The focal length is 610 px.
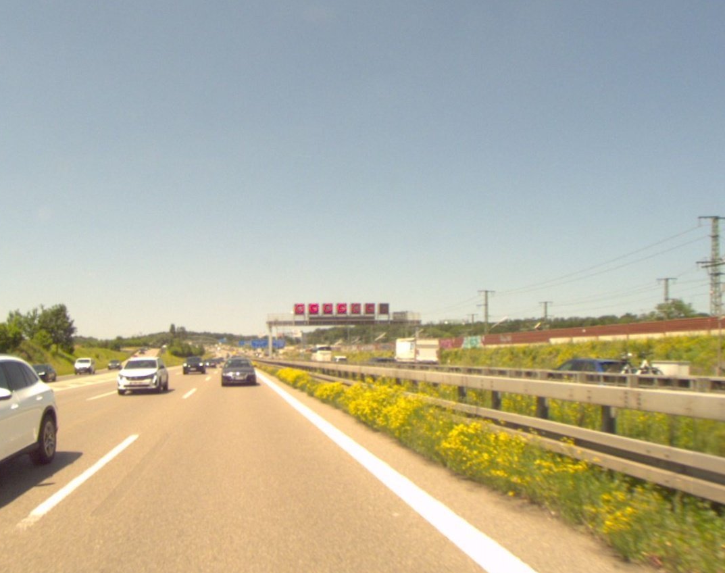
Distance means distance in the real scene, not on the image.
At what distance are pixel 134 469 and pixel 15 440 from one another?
198cm

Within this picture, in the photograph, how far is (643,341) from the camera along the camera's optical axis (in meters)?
57.1

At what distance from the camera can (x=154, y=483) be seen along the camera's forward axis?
7.47 m

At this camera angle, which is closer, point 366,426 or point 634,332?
point 366,426

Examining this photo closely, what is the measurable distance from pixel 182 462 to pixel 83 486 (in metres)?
2.00

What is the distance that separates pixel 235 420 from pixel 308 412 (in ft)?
8.36

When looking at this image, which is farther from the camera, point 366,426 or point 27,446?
point 366,426

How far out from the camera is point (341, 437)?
1186cm

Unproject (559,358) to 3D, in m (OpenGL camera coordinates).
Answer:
(17.91, -7.33, -64.66)

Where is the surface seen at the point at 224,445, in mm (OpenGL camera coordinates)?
(-2579, -2892, -10697)

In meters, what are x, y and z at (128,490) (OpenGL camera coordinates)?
(-3.00, -2.56, -7.11)

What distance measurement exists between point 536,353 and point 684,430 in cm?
6711

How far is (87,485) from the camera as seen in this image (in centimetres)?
729

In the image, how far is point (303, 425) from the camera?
1377 centimetres

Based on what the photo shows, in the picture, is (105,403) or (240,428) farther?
(105,403)

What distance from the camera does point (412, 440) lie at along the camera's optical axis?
9355mm

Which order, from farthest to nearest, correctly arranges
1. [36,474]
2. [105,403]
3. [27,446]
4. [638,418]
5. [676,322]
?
[676,322]
[105,403]
[36,474]
[27,446]
[638,418]

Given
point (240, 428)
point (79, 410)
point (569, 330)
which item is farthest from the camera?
point (569, 330)

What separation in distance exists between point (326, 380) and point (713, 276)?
190ft

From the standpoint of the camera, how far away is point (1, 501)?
20.8ft

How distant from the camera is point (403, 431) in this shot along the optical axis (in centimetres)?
982

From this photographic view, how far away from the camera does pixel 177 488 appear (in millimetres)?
7189

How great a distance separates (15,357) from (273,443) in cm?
6726
